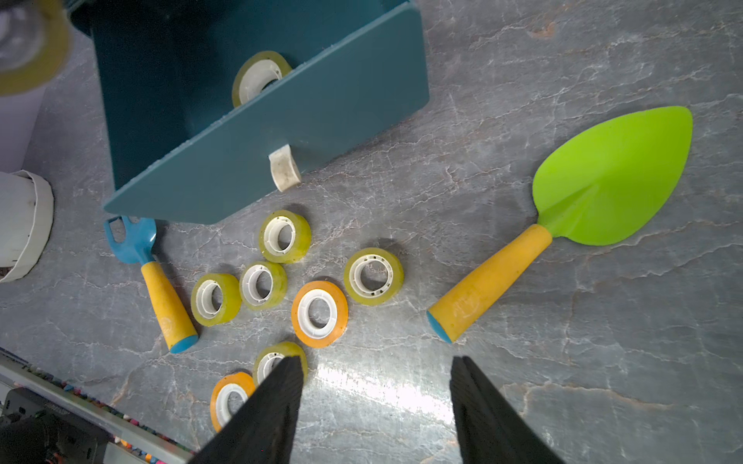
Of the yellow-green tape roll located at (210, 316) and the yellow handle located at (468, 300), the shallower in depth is the yellow handle.
